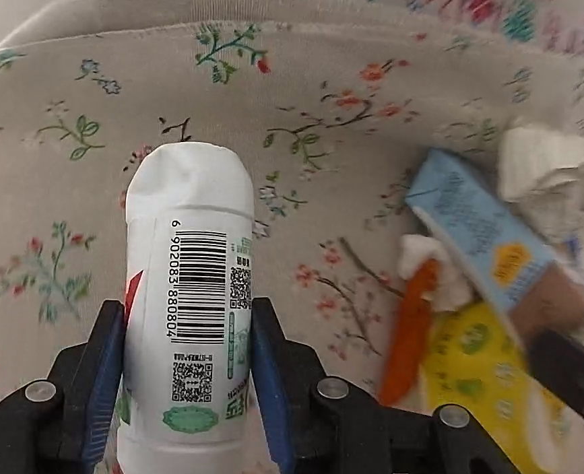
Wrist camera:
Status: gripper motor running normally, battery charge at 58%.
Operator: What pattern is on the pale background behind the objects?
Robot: It has small sprigs of red and blue flowers with green leaves.
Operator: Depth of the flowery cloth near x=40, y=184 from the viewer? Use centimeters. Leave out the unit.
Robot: 17.1
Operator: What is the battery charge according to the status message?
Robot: The battery charge is at 58%.
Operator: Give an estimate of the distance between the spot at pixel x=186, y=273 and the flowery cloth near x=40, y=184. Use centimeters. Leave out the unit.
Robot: 12.2
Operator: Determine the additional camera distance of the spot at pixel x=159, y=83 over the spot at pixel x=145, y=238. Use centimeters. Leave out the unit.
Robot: 6.3
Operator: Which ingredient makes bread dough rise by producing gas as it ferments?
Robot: Yeast
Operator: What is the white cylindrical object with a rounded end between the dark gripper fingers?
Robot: A white plastic bottle
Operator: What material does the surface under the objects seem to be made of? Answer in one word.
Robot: Fabric
